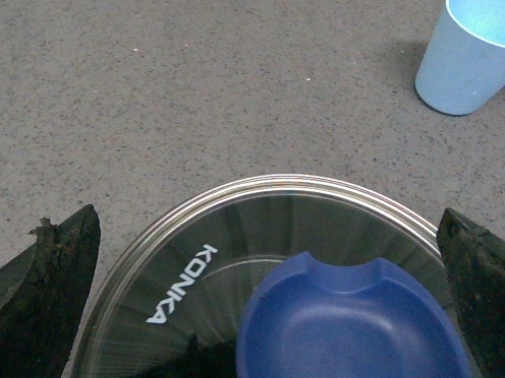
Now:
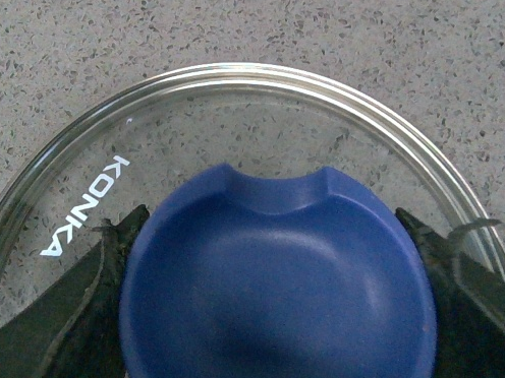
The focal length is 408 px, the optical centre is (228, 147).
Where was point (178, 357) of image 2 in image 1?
out of view
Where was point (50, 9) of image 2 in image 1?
out of view
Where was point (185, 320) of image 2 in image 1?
moved
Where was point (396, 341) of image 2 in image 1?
on the gripper
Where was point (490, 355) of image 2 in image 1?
on the gripper
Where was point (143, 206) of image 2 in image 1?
on the gripper
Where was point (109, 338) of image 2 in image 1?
on the gripper
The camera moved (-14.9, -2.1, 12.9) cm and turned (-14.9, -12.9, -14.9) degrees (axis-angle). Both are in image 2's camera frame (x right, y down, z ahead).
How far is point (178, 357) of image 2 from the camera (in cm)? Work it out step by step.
Match in image 1: out of view, so can't triangulate
Estimated depth: about 7.9 cm
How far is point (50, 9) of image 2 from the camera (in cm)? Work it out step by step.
Match in image 1: out of view, so can't triangulate
Estimated depth: about 17.4 cm
